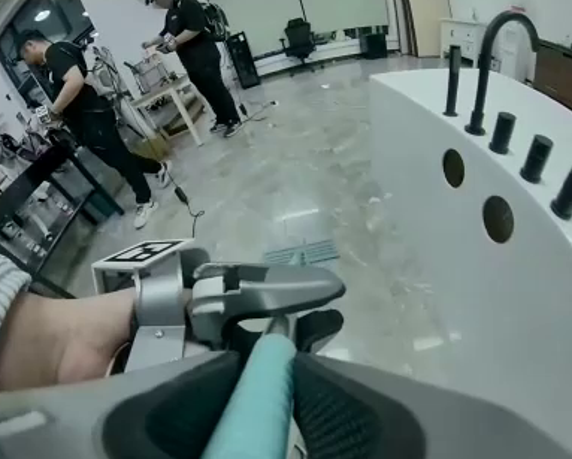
Compare the depth of the point at (297, 94) and the point at (311, 239). Which is farther?
=> the point at (297, 94)
Give me the direct distance from the point at (344, 82) to the teal end grip at (256, 384). (in feet) Round it. Spell it out.
=> twelve feet
